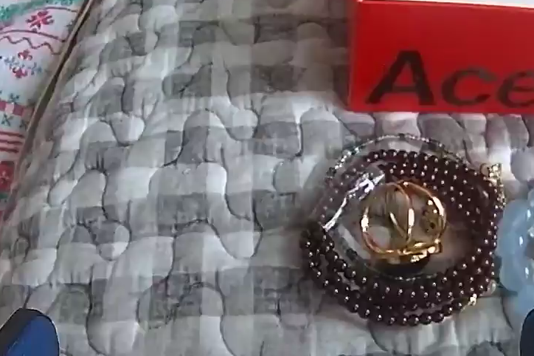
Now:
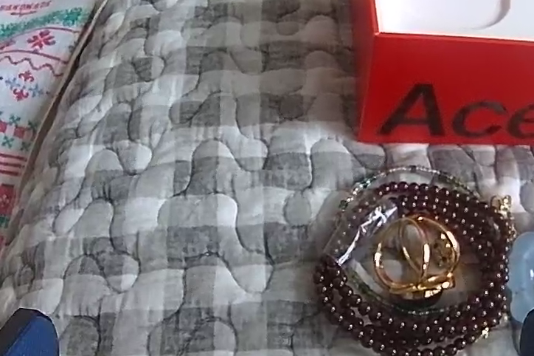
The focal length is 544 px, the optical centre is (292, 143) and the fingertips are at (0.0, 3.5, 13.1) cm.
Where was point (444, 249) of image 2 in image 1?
[431, 215]
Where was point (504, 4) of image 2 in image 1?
out of view
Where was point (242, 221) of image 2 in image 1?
[231, 189]
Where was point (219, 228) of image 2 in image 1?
[208, 196]
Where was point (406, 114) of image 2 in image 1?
[394, 81]
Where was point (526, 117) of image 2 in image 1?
[516, 85]
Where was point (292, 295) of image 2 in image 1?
[279, 261]
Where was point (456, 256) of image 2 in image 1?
[443, 222]
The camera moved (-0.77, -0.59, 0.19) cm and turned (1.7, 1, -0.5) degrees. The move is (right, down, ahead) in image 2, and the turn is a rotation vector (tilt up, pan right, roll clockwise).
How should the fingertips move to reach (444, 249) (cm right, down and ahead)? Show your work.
Match in image 1: (431, 215)
Lens distortion: too large to triangulate
Depth by eye ≈ 18.2 cm
Right of the camera ≈ 5.3 cm
Down from the camera ≈ 3.7 cm
From the fingertips = (right, down, depth) - fingertips = (5.3, 3.7, 18.2) - (0.0, 3.5, 13.1) = (5.3, 0.2, 5.1) cm
Between the fingers? no
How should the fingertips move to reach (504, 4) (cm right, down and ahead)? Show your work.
Match in image 1: out of view, so can't triangulate
Depth by eye ≈ 21.5 cm
Right of the camera ≈ 9.1 cm
Down from the camera ≈ -5.9 cm
From the fingertips = (right, down, depth) - fingertips = (9.1, -5.9, 21.5) - (0.0, 3.5, 13.1) = (9.1, -9.4, 8.4) cm
Between the fingers? no
